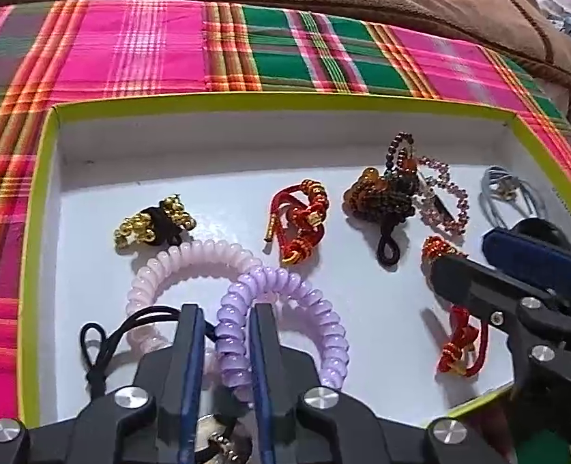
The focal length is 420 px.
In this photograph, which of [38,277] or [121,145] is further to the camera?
[121,145]

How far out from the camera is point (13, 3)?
43.8cm

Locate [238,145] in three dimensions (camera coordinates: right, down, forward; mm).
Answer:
(-23, -42, 200)

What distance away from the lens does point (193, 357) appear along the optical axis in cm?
9.5

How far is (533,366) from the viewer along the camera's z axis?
0.320 feet

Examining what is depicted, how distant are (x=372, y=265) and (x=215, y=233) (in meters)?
0.069

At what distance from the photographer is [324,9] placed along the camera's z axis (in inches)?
23.55

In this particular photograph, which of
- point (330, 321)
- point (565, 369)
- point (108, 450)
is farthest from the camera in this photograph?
point (330, 321)

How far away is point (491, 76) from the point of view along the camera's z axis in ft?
1.159

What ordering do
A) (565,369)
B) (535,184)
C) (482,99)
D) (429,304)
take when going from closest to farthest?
1. (565,369)
2. (429,304)
3. (535,184)
4. (482,99)

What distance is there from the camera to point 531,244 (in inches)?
6.52

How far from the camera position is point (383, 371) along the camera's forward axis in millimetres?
153

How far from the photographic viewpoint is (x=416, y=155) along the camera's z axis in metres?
0.235

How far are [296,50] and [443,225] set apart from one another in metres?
0.168

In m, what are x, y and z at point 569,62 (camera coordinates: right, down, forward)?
(0.706, -0.388, 0.785)

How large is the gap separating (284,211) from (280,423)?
0.391ft

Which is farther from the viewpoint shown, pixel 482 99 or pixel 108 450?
pixel 482 99

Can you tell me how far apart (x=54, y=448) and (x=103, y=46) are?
0.851ft

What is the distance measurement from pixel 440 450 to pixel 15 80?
274mm

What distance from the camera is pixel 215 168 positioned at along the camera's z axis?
0.195 m

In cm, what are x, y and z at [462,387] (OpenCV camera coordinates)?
(7.5, 6.4, 15.5)

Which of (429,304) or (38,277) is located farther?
(429,304)

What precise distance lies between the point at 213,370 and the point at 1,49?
25.9 centimetres
